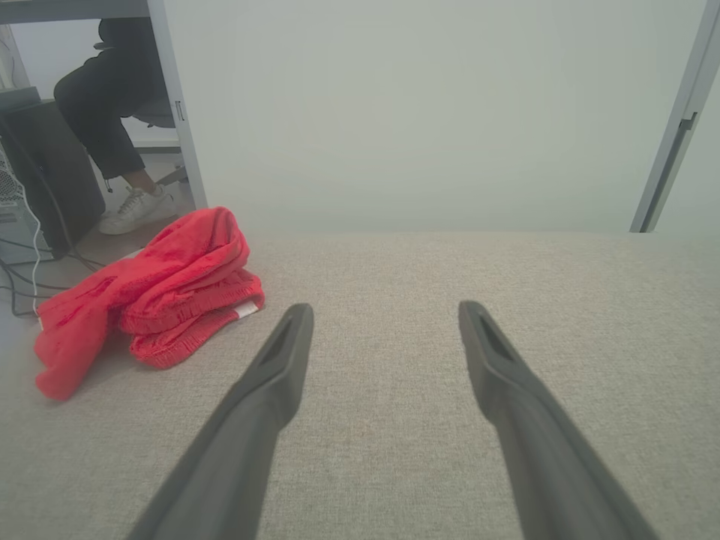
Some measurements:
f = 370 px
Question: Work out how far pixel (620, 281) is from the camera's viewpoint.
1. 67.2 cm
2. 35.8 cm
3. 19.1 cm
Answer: 2.

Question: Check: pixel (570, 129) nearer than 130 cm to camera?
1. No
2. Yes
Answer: 2.

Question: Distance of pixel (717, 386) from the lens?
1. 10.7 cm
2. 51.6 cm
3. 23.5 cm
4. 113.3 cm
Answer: 3.

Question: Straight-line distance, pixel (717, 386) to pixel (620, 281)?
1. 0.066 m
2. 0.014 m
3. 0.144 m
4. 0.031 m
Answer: 3.

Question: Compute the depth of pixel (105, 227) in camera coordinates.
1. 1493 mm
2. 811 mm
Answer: 1.

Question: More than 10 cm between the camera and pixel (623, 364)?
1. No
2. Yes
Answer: 2.

